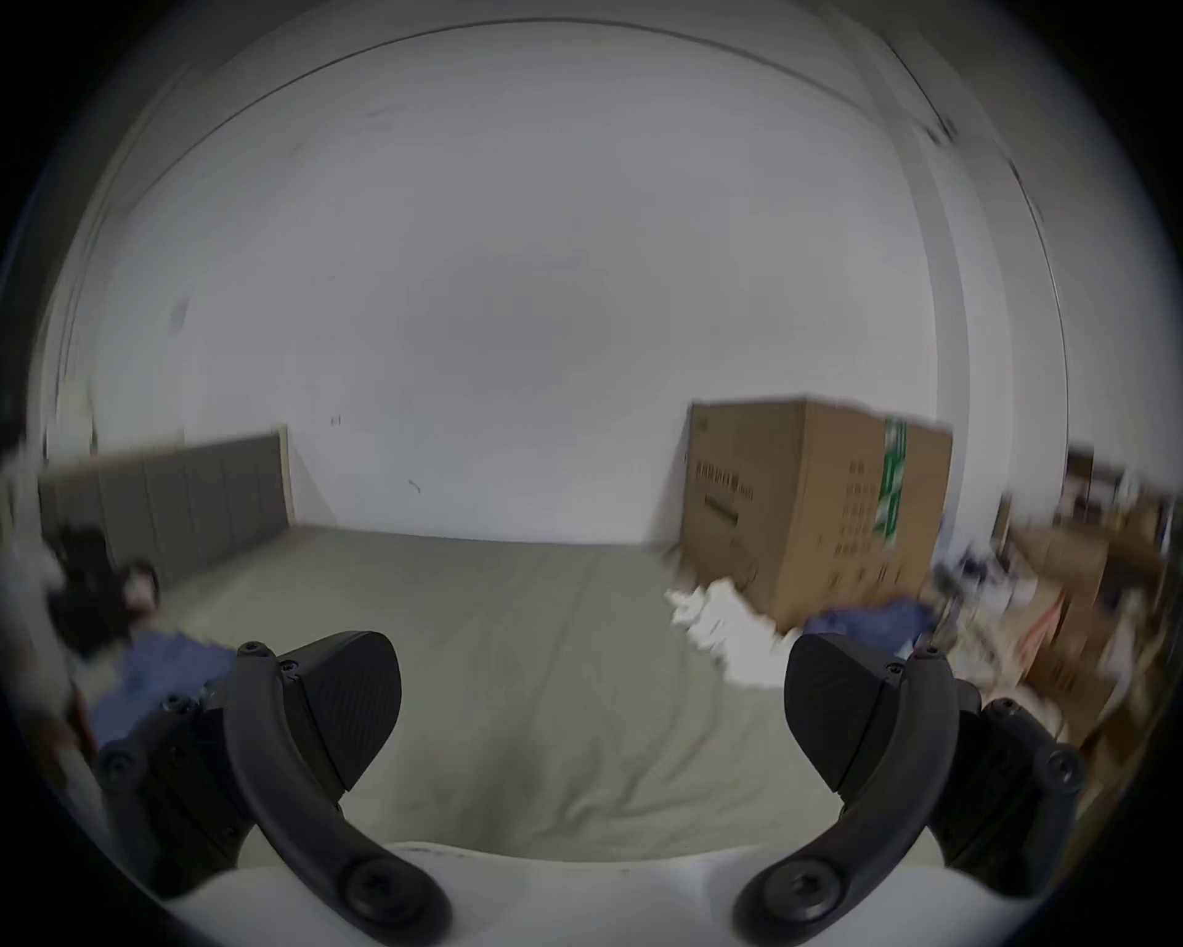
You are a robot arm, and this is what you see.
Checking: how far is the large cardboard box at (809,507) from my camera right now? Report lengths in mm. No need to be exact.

around 551 mm

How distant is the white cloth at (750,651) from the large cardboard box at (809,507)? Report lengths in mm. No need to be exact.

around 276 mm

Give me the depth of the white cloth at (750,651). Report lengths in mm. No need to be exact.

around 521 mm

